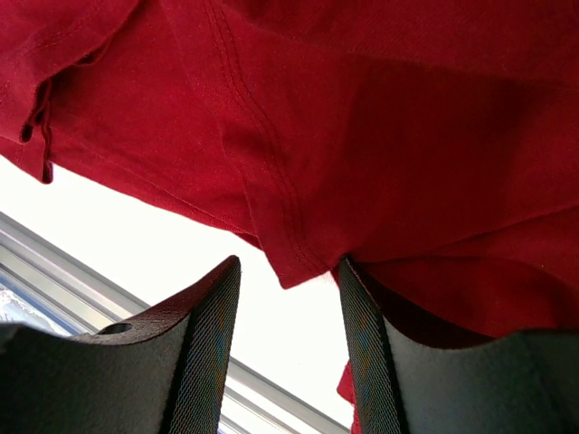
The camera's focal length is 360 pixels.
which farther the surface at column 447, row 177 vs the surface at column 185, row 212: The surface at column 185, row 212.
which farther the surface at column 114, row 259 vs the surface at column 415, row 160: The surface at column 114, row 259.
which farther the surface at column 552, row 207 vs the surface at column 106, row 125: The surface at column 106, row 125.
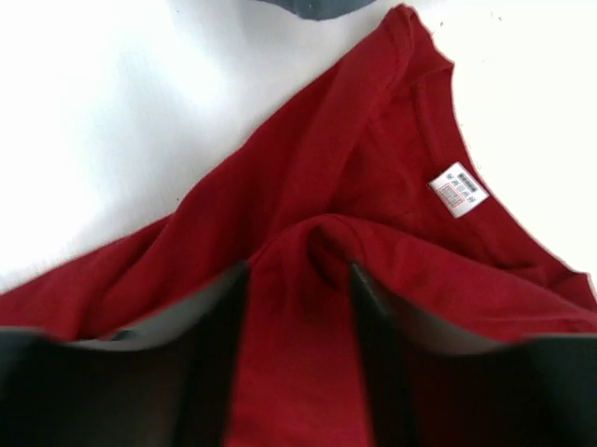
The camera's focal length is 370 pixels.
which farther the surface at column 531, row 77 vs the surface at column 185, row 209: The surface at column 531, row 77.
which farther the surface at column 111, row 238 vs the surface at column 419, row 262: The surface at column 111, row 238.
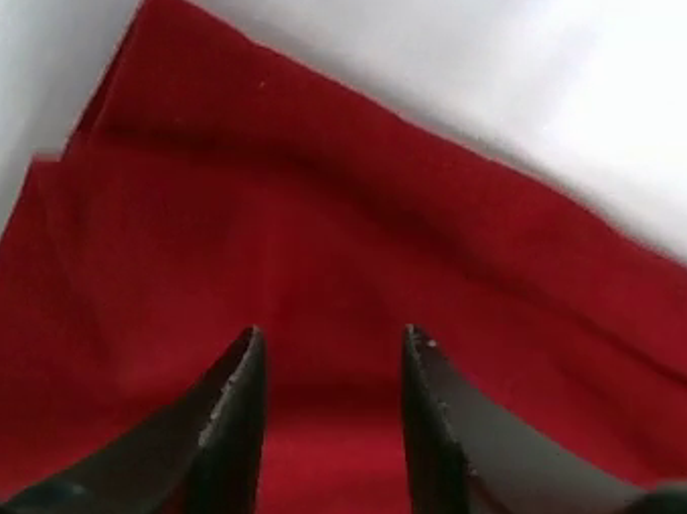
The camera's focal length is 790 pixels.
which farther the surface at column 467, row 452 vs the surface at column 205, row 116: The surface at column 205, row 116.
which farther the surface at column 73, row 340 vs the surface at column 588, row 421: The surface at column 588, row 421.
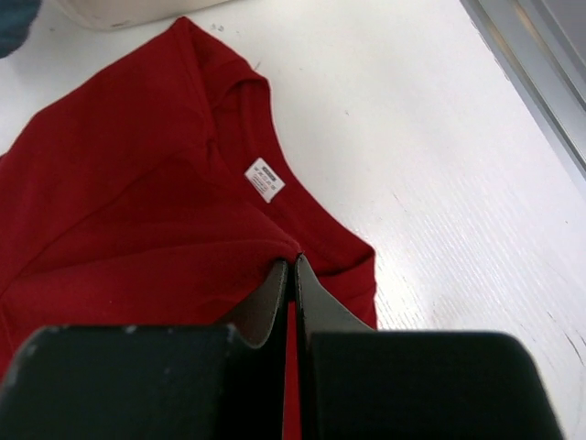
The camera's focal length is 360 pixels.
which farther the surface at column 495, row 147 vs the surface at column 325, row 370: The surface at column 495, row 147.
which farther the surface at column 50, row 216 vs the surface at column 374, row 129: The surface at column 374, row 129.
